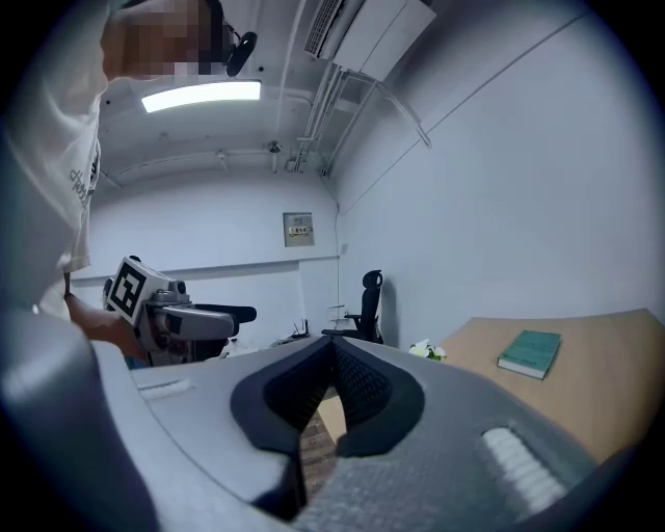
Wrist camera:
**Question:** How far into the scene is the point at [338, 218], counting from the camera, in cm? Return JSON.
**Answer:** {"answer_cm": 243.5}

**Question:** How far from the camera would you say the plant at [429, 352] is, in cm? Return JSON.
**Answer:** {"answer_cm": 35.3}

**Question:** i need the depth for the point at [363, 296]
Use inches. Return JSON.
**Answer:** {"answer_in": 49.8}

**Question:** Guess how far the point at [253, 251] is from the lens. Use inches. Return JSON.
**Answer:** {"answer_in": 78.6}

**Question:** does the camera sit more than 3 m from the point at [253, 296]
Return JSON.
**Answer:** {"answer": false}

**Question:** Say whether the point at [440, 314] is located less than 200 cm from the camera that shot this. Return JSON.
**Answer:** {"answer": true}

